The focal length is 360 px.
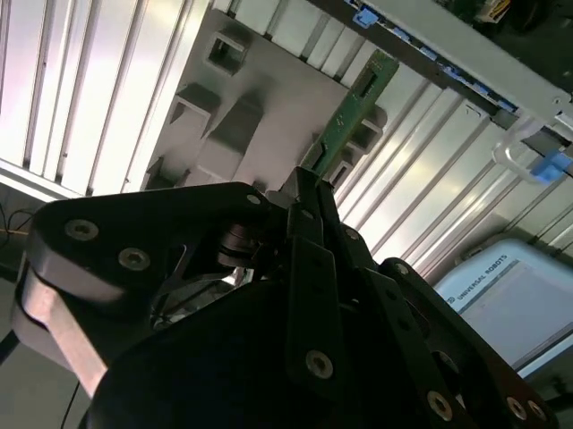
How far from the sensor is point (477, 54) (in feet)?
0.609

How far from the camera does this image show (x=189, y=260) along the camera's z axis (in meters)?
0.102

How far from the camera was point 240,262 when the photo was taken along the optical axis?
11.3 cm

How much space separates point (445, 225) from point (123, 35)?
16.51 inches

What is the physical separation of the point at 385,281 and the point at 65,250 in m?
0.079

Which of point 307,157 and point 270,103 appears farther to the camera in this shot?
point 270,103

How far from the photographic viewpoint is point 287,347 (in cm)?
6.7

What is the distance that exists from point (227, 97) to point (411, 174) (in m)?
0.222

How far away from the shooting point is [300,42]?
34.2 centimetres

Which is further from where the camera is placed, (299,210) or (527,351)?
(527,351)

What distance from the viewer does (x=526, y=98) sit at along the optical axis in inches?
7.69

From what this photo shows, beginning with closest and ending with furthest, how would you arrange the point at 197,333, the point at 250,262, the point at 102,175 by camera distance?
the point at 197,333, the point at 250,262, the point at 102,175

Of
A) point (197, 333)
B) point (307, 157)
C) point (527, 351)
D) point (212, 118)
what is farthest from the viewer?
point (527, 351)

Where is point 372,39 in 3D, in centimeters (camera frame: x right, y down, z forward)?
(8.1, -15.9, 32.4)

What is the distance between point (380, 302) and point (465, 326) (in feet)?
0.112

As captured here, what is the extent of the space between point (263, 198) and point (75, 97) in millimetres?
368

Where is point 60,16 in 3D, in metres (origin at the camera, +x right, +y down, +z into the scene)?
(-0.221, -0.192, 0.345)

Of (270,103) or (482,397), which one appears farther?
(270,103)

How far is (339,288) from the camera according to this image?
4.43 inches

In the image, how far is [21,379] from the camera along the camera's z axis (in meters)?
1.426

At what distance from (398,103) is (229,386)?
360mm

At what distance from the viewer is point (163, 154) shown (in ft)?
1.342

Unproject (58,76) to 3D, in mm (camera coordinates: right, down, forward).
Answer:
(-243, -145, 375)
